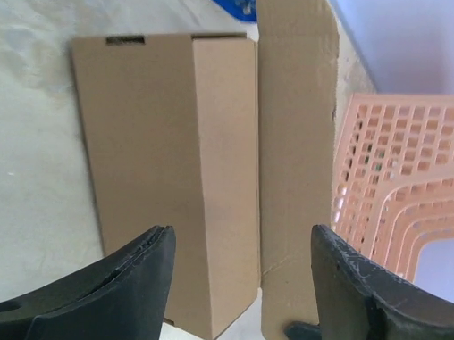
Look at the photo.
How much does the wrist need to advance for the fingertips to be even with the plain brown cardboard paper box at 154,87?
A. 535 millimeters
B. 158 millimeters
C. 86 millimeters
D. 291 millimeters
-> C
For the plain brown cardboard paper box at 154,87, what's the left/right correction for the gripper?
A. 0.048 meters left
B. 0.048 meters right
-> A
